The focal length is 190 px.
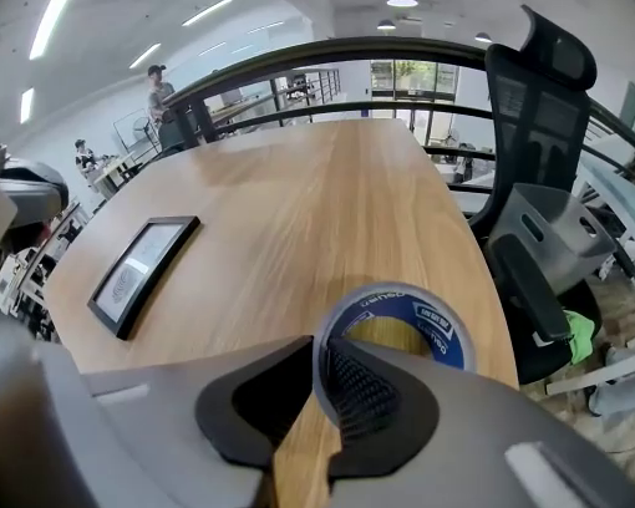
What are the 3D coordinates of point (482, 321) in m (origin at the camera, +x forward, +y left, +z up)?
(0.125, -0.142, -0.060)

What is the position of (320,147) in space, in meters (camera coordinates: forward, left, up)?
(0.403, -0.006, 0.249)

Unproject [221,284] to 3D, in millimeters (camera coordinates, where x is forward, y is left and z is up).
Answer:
(199, 109, -35)

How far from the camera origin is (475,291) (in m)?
0.14

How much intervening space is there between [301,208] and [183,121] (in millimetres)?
1054

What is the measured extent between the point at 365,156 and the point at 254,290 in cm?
32.0

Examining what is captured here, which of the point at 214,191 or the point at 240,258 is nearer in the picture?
the point at 240,258

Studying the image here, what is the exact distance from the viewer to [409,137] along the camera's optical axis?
1.264 feet

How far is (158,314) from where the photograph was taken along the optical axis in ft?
0.61

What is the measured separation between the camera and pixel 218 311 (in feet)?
0.58

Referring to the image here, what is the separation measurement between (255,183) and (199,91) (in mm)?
716

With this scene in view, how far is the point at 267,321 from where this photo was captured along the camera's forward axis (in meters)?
0.16

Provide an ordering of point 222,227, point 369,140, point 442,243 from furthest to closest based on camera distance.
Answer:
point 369,140 > point 222,227 > point 442,243

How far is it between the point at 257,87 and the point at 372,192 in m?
5.74

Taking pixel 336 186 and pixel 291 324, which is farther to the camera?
pixel 336 186

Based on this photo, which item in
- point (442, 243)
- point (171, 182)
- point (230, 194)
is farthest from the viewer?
point (171, 182)

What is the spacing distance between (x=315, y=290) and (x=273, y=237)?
0.317 ft

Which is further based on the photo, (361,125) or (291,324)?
(361,125)

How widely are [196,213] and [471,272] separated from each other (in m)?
0.42

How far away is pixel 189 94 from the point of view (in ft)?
1.90

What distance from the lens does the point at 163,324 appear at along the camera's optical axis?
175 mm

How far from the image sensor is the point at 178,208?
1.124 feet

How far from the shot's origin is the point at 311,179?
0.31 meters
